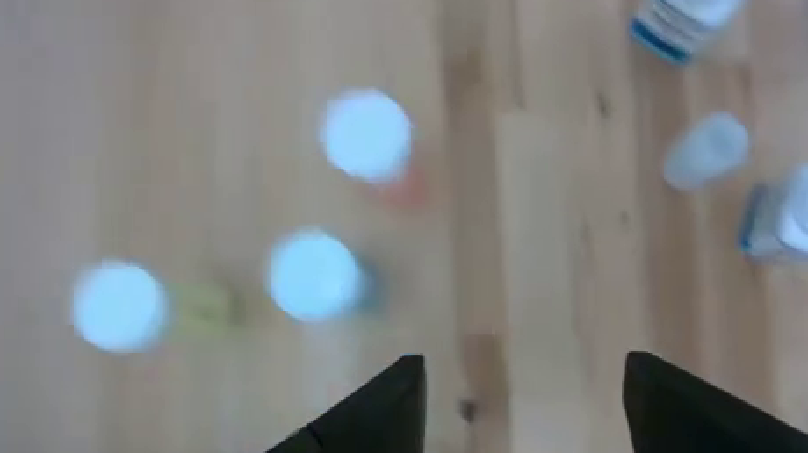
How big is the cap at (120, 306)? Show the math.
Real span: about 2.8 cm
Edge pixels: (72, 306), (169, 306)
Span in pixels = 169 - 72 = 97 px
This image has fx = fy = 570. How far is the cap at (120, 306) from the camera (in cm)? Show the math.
Distance from the camera = focal length * real span / span in pixels = 570 * 2.8 / 97 = 16.5 cm
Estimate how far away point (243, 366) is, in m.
0.228
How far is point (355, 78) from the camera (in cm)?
23.5
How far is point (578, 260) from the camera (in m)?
0.379
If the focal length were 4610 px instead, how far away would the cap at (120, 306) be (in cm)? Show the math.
Distance from the camera = focal length * real span / span in pixels = 4610 * 2.8 / 97 = 133.1 cm
